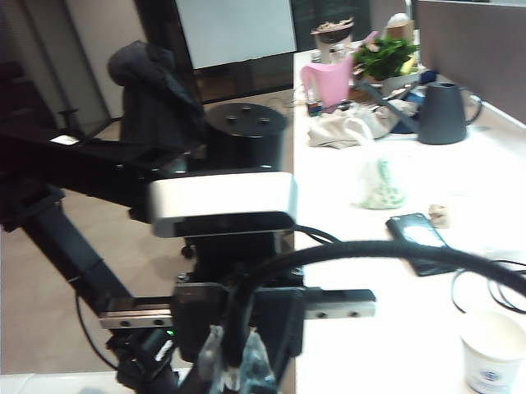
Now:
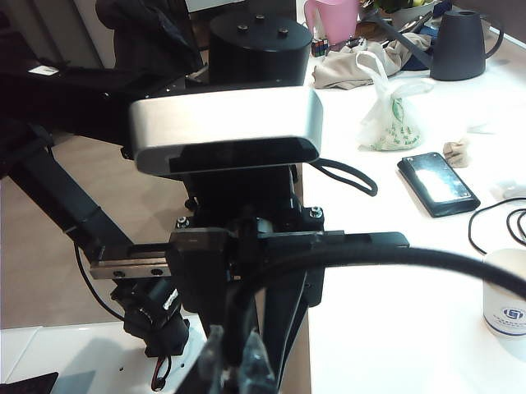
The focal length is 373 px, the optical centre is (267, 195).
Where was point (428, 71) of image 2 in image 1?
[415, 135]
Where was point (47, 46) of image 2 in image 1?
[56, 92]
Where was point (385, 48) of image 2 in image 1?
[374, 113]
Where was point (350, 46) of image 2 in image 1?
[342, 109]
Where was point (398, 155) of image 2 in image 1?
[386, 214]
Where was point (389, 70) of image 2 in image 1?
[378, 132]
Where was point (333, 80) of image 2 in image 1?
[326, 139]
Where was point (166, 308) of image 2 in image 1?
[158, 359]
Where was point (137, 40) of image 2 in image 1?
[145, 97]
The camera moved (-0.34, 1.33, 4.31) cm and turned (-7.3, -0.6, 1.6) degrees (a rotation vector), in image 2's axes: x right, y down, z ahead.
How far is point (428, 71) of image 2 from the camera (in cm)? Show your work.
Match in image 1: (415, 135)
Lens distortion: small
With the camera's turn undone = (415, 135) rotated by (7.3, 0.6, -1.6) degrees = (422, 80)
Parallax in y = 80 - 71 = 9 px, too small to triangulate
Depth by eye ≈ 117.2 cm
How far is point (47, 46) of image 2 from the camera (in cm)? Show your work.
Match in image 1: (56, 92)
Lens distortion: small
With the camera's turn undone = (56, 92) rotated by (7.3, 0.6, -1.6) degrees = (48, 46)
Parallax in x = 48 - 47 = 1 px, too small to triangulate
Depth by eye ≈ 415.7 cm
